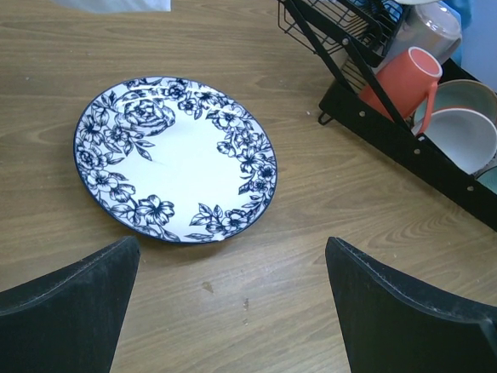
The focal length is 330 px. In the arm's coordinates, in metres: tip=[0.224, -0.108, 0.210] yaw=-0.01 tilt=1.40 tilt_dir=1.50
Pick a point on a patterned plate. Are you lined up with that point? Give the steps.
Patterned plate: at (174, 157)
Spot straight below the gripper: (168, 321)
Gap right in the picture ≈ -0.016 m
Gap up in the picture ≈ 0.166 m
Picture right, in the arm's axes = (cos(yaw), sin(yaw)) = (cos(-0.01), sin(-0.01)) = (1.000, -0.010)
Picture up, in the arm's axes = (-sin(yaw), cos(yaw)) = (0.010, 1.000)
Move = gap right × picture right + gap up × picture up = -0.016 × (1.000, -0.010) + 0.166 × (0.010, 1.000) = (-0.014, 0.166) m
Goal = tip + move = (0.224, -0.108) + (-0.014, 0.166) = (0.210, 0.058) m
Length of the move = √((-0.014)² + 0.166²) = 0.167 m
Lined up (within 0.02 m)? 0.167 ≥ 0.02, so no
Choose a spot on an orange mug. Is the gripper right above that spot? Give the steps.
Orange mug: at (408, 79)
Spot straight below the gripper: (168, 321)
Gap right in the picture ≈ 0.270 m
Gap up in the picture ≈ 0.307 m
Picture right, in the arm's axes = (cos(yaw), sin(yaw)) = (cos(-0.01), sin(-0.01)) = (1.000, -0.010)
Picture up, in the arm's axes = (-sin(yaw), cos(yaw)) = (0.010, 1.000)
Move = gap right × picture right + gap up × picture up = 0.270 × (1.000, -0.010) + 0.307 × (0.010, 1.000) = (0.273, 0.304) m
Goal = tip + move = (0.224, -0.108) + (0.273, 0.304) = (0.497, 0.196) m
Length of the move = √(0.273² + 0.304²) = 0.409 m
Lined up (within 0.02 m)? 0.409 ≥ 0.02, so no
